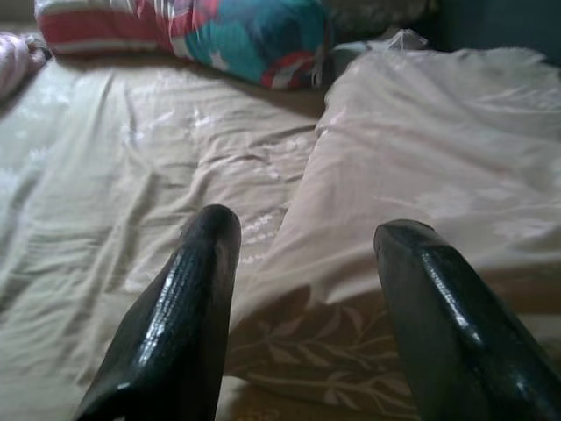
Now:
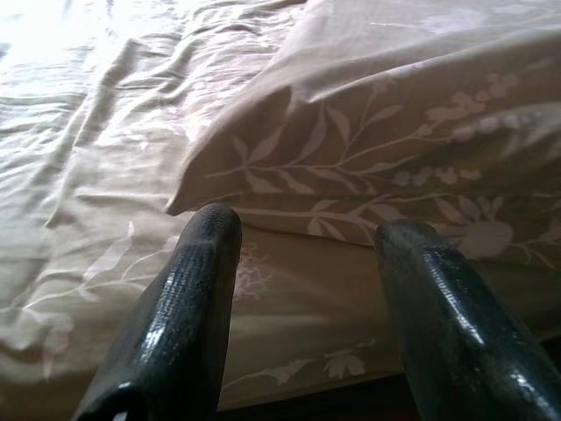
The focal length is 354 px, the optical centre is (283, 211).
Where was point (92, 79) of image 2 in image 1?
[117, 212]
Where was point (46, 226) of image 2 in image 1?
[77, 383]
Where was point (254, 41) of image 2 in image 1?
[264, 171]
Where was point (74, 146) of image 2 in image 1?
[103, 293]
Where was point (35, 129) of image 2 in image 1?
[65, 269]
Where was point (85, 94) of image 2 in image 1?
[111, 228]
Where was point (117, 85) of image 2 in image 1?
[142, 222]
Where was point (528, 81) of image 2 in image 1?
[512, 291]
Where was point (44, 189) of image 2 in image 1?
[74, 340]
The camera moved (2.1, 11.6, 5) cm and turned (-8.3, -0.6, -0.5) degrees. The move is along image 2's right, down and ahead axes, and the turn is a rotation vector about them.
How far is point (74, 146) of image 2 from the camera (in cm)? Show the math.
Match in image 1: (103, 293)
Lens distortion: small
Corrected for the turn = (103, 293) rotated by (8.3, 0.6, 0.5) degrees = (111, 239)
Shift in y = 239 - 146 = 93 px
Pixels from centre = 239 - 211 = 28 px
Depth = (focal length * move down - pixels from centre * move ahead) / shift = (354 * 11.6 - 28 * 5) / 93 = (4106.4 - 140) / 93 = 3966.4 / 93 = 42.6 cm
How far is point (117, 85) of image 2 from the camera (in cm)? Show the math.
Match in image 1: (142, 222)
Lens distortion: small
Corrected for the turn = (142, 222) rotated by (8.3, 0.6, 0.5) degrees = (146, 169)
Shift in y = 169 - 85 = 84 px
Pixels from centre = 169 - 211 = -42 px
Depth = (focal length * move down - pixels from centre * move ahead) / shift = (354 * 11.6 - (-42) * 5) / 84 = (4106.4 - (-210)) / 84 = 4316.4 / 84 = 51.4 cm
